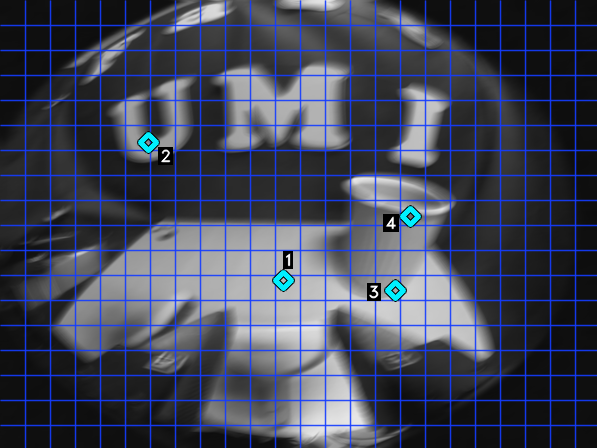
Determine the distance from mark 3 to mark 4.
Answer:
216 millimetres
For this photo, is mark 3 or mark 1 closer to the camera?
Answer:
mark 3
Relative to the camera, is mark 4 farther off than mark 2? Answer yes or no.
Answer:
no
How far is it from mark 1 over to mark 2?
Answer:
615 millimetres
